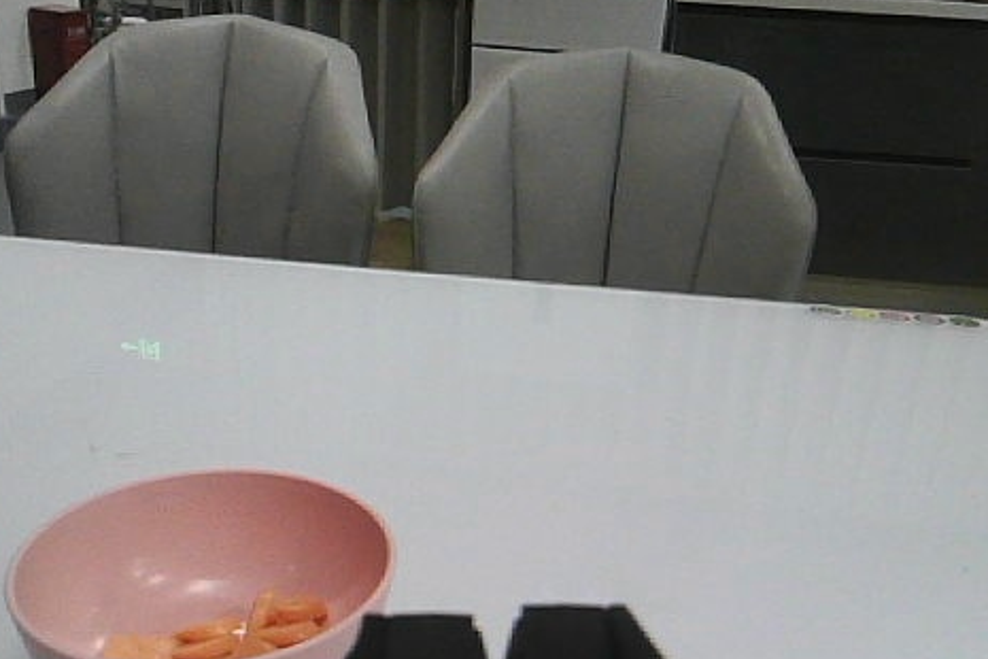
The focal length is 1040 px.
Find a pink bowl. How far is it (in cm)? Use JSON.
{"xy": [168, 553], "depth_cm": 42.7}
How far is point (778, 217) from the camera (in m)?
1.212
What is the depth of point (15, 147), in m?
1.296
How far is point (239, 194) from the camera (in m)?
1.394
